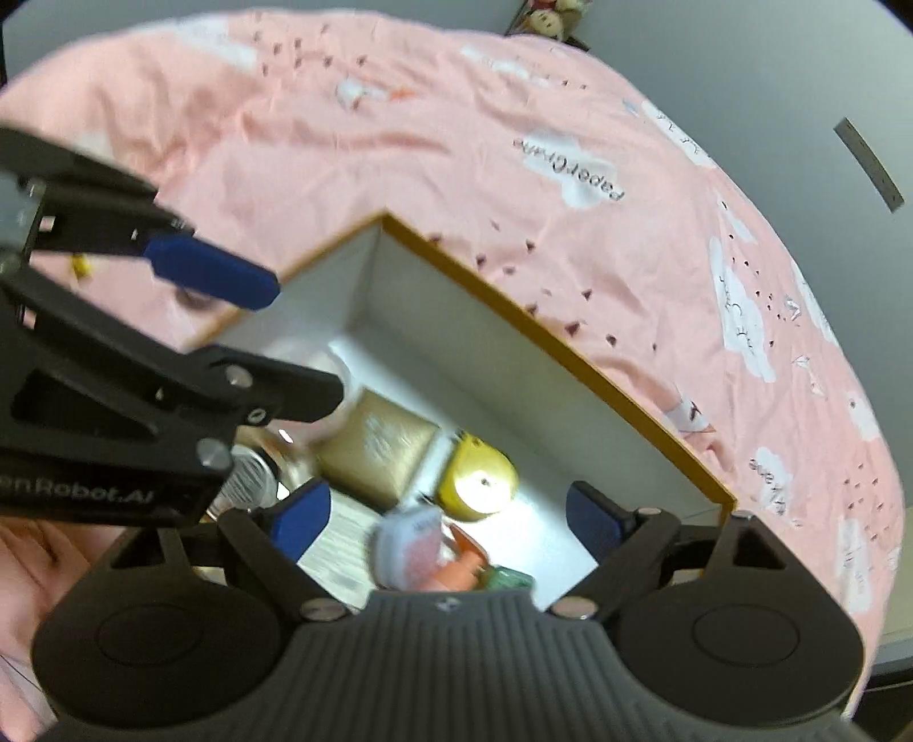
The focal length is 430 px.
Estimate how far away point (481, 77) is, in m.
0.524
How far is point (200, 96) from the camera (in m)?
0.286
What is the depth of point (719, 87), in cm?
120.6
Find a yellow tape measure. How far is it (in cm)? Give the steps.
Pixel: (480, 477)
Edge pixels: (444, 467), (511, 501)
Span in pixels = √((511 - 444)² + (501 - 467)²) = 75 px
Actual span ≈ 4.9 cm
Distance = focal length × actual span / span in pixels = 430 × 4.9 / 75 = 28.1 cm
